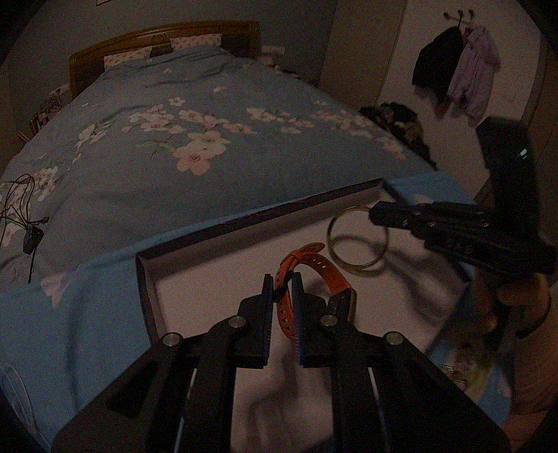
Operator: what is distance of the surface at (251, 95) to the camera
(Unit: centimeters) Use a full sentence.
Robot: The distance between the lens and the surface at (251, 95) is 78.6 centimeters.
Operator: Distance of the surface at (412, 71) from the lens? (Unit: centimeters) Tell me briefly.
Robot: The surface at (412, 71) sits 114.1 centimeters from the camera.
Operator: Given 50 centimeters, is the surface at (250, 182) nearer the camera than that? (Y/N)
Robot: Y
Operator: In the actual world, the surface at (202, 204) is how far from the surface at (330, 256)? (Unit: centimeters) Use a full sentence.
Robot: A straight line from the surface at (202, 204) to the surface at (330, 256) would be 21.9 centimeters long.
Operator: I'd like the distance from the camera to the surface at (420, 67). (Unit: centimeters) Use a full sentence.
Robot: The distance between the lens and the surface at (420, 67) is 97.6 centimeters.
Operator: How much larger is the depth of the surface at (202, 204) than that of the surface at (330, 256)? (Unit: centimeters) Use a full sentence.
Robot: Relative to the surface at (330, 256), the surface at (202, 204) is further back by 11.7 centimeters.
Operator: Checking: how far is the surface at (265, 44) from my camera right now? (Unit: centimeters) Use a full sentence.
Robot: From the viewpoint of this photo, the surface at (265, 44) is 156.6 centimeters away.
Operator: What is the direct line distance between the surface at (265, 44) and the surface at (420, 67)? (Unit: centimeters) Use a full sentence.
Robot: The straight-line distance between the surface at (265, 44) and the surface at (420, 67) is 146.3 centimeters.
